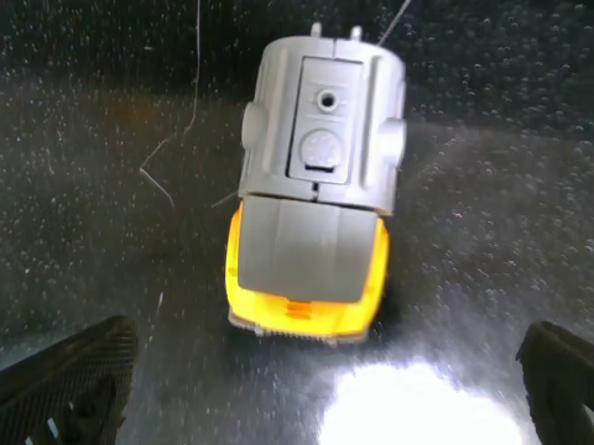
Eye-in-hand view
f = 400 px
The image puts the point at (52, 387) at a depth of 7.1 cm.
The point at (92, 59) is farther from the camera than the grey-and-yellow plastic toy truck at (312, 186) by 8.2 cm.
The distance between the camera and the point at (317, 287) comes out to 11.1 cm.
A string stretched from the point at (52, 387) to the grey-and-yellow plastic toy truck at (312, 186) would measure 7.3 cm.
